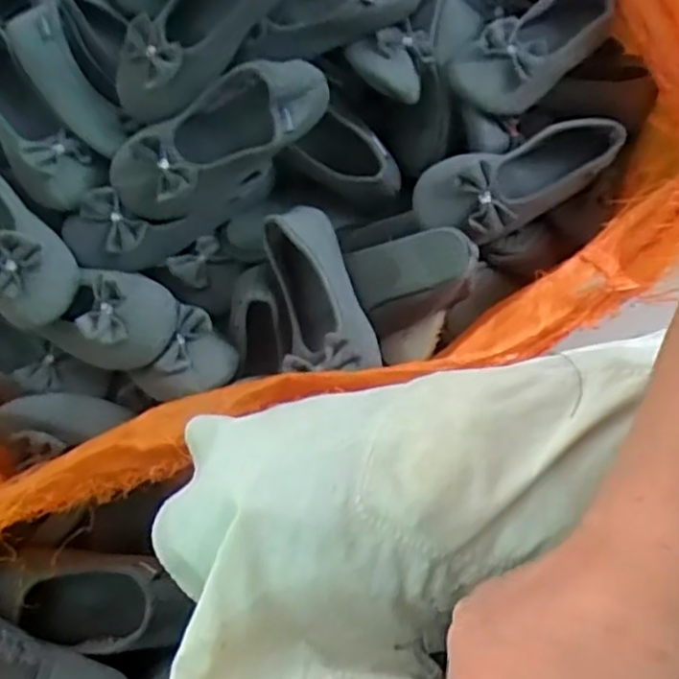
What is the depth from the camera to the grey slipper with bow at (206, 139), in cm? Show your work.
Opposite edges: (124, 207), (323, 74)
Actual size parallel to the image plane ≈ 24.8 cm
Size in pixels = √((323 - 124)² + (207 - 74)²) = 239 px
Focal length ≈ 680 px
Depth = focal length · actual size / size in pixels = 680 · 24.8 / 239 = 70.6 cm
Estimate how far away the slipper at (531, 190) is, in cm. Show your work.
Opposite edges: (413, 209), (626, 140)
Actual size parallel to the image plane ≈ 23.7 cm
Size in pixels = √((626 - 413)² + (209 - 140)²) = 224 px
Depth = focal length · actual size / size in pixels = 680 · 23.7 / 224 = 71.9 cm
